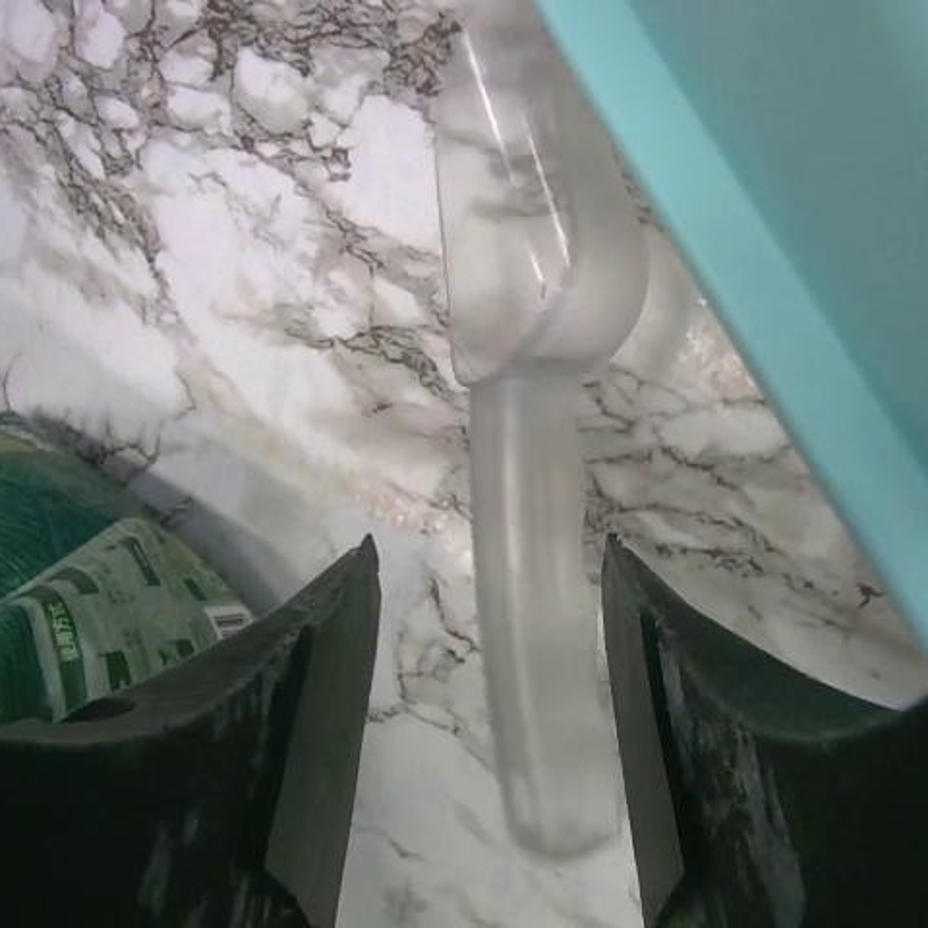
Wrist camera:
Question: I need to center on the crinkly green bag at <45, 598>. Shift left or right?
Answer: Left.

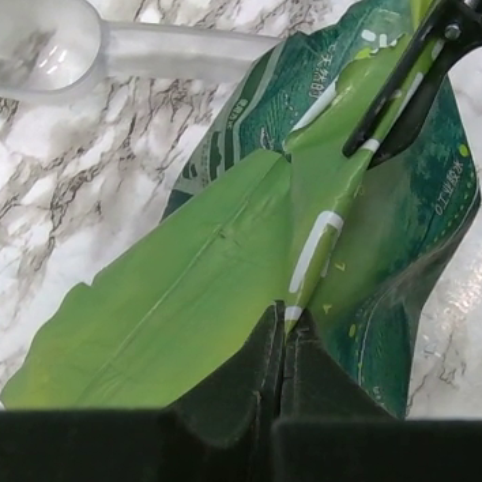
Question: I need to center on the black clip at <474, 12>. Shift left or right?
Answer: Right.

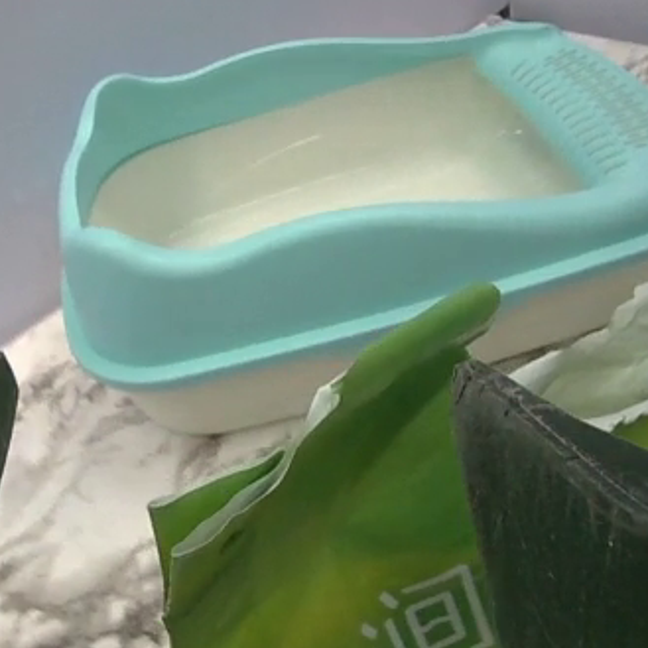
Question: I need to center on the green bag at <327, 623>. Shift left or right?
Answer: Right.

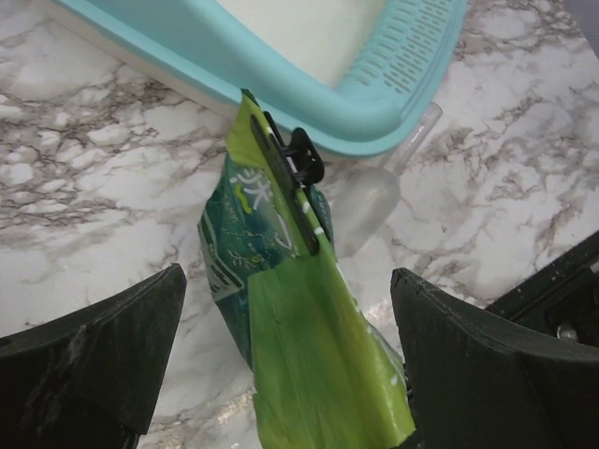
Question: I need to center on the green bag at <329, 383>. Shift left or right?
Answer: Right.

